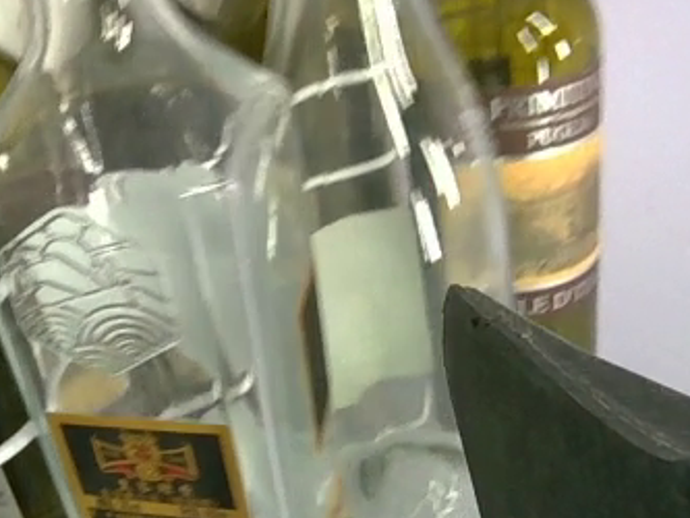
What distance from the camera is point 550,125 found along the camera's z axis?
30.5 centimetres

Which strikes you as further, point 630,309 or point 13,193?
point 630,309

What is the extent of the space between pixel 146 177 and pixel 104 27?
31mm

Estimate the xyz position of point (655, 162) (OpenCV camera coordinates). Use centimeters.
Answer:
(19.5, -6.2, 54.1)

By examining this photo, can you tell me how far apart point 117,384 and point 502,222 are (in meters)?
0.153

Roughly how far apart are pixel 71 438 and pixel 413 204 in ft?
0.441

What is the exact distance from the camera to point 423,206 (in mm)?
270

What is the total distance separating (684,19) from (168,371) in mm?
561

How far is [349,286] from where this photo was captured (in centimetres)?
27.7

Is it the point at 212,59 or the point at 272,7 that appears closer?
the point at 212,59

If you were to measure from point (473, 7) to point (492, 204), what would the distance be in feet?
0.257

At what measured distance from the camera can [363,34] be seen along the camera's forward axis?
0.248 meters

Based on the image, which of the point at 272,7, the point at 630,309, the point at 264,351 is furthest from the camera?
the point at 630,309

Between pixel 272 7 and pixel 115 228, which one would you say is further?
pixel 272 7

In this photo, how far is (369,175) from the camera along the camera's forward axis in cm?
26.4

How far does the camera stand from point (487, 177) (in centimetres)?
27.1

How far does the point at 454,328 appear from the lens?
145mm

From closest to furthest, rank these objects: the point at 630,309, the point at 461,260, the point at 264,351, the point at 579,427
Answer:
the point at 579,427
the point at 264,351
the point at 461,260
the point at 630,309

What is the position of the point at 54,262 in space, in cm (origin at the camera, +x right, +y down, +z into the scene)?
(-6.0, 0.1, 16.2)

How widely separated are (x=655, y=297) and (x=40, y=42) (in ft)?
1.333

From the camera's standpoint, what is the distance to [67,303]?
0.543ft

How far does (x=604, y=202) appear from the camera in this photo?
53.4cm

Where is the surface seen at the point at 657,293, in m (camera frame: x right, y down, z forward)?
(0.173, 0.018, 0.484)
